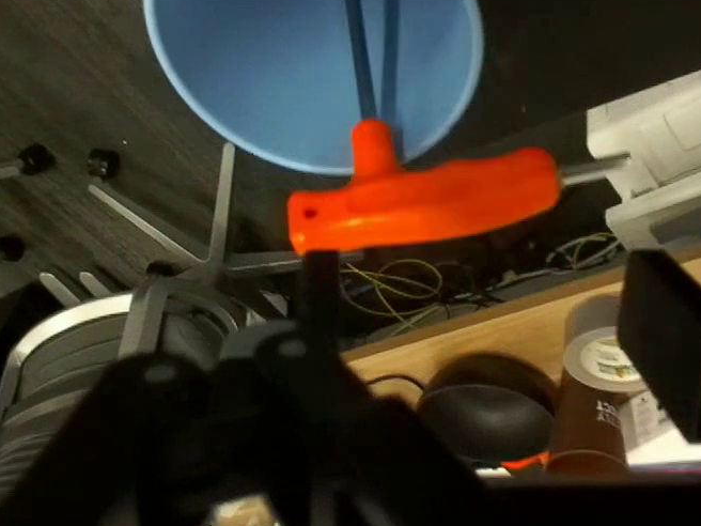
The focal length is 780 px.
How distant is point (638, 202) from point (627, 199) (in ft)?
0.064

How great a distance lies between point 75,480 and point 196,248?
225.5 centimetres

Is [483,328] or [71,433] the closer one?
[71,433]

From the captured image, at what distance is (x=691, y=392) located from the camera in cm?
14.0

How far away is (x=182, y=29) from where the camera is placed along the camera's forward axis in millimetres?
235

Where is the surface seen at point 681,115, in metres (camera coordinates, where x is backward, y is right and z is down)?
(-1.200, 0.508, -0.226)

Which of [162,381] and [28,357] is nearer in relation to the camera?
[162,381]

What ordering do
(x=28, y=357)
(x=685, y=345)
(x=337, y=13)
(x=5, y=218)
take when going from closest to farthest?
(x=685, y=345), (x=337, y=13), (x=28, y=357), (x=5, y=218)

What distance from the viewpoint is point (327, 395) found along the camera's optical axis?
0.104 metres

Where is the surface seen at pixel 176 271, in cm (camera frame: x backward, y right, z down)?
(-248.4, -54.7, 2.6)

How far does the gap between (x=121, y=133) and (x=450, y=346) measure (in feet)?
4.745

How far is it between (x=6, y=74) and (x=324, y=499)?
220.8 centimetres

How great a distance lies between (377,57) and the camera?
12.05 inches

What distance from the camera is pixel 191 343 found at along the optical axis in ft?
5.322

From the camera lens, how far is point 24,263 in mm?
2662

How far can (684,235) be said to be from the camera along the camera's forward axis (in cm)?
128.3

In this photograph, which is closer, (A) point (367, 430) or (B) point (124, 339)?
(A) point (367, 430)

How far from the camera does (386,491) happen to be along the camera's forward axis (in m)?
0.083

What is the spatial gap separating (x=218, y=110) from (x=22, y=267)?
2658mm

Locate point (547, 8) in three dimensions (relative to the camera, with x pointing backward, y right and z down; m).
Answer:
(-0.345, 0.087, -0.112)

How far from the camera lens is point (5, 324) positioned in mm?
2584

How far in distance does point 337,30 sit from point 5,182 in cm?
230.8

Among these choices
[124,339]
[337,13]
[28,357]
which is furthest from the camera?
[28,357]
